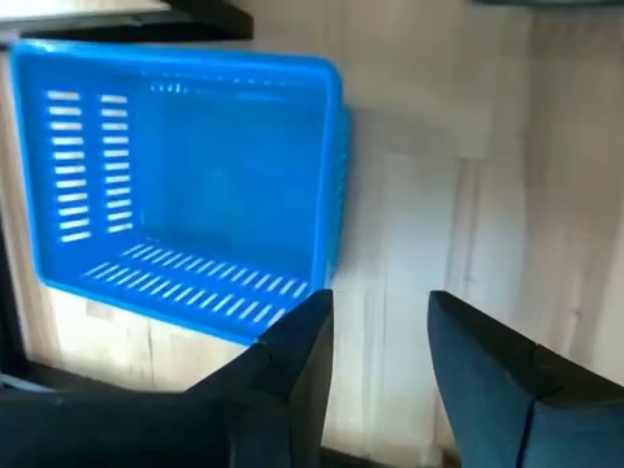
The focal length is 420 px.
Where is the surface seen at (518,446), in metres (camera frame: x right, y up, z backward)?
(0.031, -0.032, -0.061)

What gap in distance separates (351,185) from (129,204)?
134mm

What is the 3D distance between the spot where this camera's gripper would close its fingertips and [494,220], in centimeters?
10.0

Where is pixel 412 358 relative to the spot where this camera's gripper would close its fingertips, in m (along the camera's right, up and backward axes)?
(0.033, -0.045, -0.107)

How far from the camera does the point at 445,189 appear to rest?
18.9cm

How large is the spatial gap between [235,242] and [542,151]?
0.528ft

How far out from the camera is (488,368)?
69mm

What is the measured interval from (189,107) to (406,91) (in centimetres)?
11.6

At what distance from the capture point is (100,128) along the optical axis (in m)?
0.231

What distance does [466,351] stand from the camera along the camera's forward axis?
0.078m

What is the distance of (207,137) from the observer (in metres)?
0.231

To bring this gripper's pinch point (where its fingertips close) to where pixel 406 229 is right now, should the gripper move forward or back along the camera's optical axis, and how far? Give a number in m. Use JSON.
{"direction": "forward", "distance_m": 0.094}

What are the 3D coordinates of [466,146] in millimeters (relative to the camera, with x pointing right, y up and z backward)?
(68, 39, -181)

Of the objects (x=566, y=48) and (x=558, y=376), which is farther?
(x=566, y=48)

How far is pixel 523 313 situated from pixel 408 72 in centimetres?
12.2

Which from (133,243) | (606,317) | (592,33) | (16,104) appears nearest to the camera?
(592,33)

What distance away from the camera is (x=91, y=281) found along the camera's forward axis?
222 mm

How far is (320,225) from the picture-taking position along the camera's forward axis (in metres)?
0.155

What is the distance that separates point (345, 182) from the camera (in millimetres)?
206

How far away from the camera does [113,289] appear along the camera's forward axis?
216mm

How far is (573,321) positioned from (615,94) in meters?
0.097

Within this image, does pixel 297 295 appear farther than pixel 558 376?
Yes

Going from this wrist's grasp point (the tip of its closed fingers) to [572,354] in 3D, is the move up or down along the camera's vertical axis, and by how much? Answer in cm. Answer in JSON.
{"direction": "down", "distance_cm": 3.5}

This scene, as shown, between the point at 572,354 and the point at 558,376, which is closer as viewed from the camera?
the point at 558,376

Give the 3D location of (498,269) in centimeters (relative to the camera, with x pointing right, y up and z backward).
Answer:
(8.6, -1.6, -18.6)

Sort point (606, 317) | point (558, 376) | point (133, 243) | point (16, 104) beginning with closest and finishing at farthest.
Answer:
point (558, 376) → point (606, 317) → point (16, 104) → point (133, 243)
